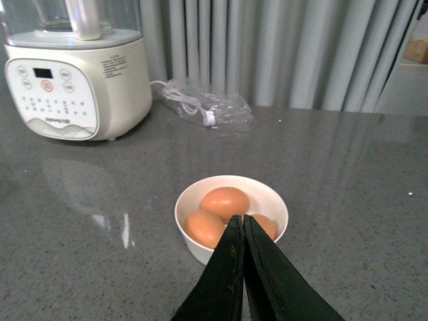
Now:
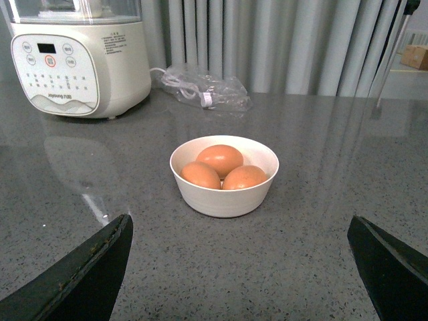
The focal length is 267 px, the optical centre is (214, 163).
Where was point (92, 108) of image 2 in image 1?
[92, 133]
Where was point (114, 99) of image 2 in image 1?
[114, 122]
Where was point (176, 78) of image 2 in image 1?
[177, 91]
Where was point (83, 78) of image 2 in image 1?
[82, 103]
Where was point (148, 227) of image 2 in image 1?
[152, 283]
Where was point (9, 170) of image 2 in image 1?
[7, 208]
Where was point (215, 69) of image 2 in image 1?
[218, 81]
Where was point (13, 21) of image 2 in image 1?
[8, 44]
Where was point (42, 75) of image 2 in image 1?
[39, 100]
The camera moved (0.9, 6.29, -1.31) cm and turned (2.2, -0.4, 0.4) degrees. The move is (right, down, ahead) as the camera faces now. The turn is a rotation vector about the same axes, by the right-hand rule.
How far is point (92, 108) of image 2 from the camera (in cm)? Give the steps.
Match in image 1: (92, 133)
Lens distortion: small
With the camera's turn undone = (92, 133) rotated by (-2.2, 0.4, -0.4) degrees = (94, 144)
Parallax in y = 144 - 108 = 36 px
Pixels from centre = 144 - 163 = -19 px
Depth = (focal length * move down - pixels from centre * move ahead) / parallax = (267 * 6.29 - (-19) * (-1.31)) / 36 = (1679.43 - 24.89) / 36 = 1654.54 / 36 = 46.0 cm
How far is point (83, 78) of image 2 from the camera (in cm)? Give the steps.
Match in image 1: (82, 103)
Lens distortion: small
With the camera's turn undone = (82, 103) rotated by (-2.2, 0.4, -0.4) degrees = (85, 115)
Parallax in y = 115 - 78 = 37 px
Pixels from centre = 115 - 163 = -48 px
Depth = (focal length * move down - pixels from centre * move ahead) / parallax = (267 * 6.29 - (-48) * (-1.31)) / 37 = (1679.43 - 62.88) / 37 = 1616.55 / 37 = 43.7 cm
